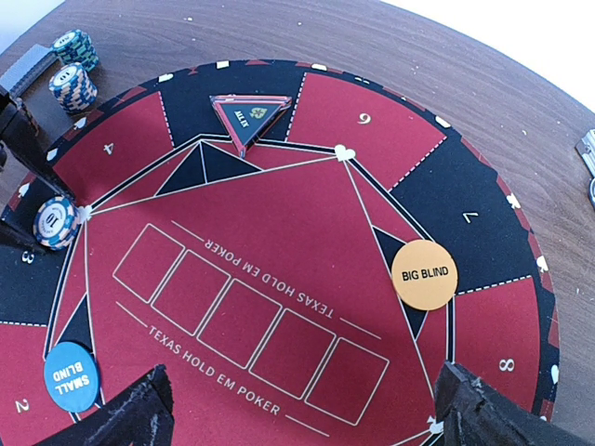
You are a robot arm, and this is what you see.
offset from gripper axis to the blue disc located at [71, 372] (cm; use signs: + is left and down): (15.4, 6.6)
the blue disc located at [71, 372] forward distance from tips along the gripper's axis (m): 0.036
